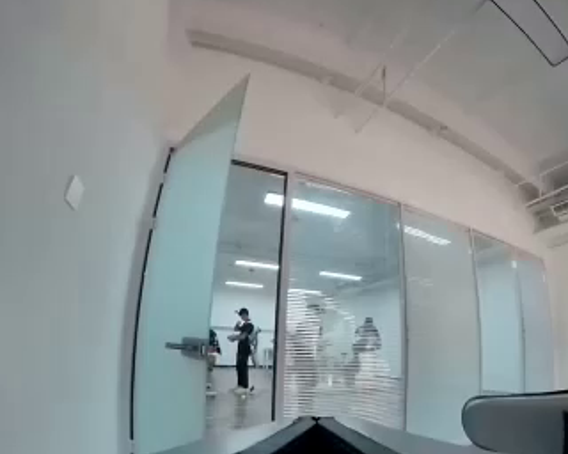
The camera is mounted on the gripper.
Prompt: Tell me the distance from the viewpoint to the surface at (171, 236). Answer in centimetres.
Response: 133.5 centimetres

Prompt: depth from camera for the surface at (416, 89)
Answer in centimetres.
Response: 239.6 centimetres

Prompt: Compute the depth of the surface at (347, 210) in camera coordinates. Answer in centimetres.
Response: 214.4 centimetres

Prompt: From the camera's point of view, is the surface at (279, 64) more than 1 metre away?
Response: yes

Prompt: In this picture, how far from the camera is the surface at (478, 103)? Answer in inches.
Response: 95.0 inches

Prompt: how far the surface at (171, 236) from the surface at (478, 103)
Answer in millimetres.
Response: 3136 millimetres

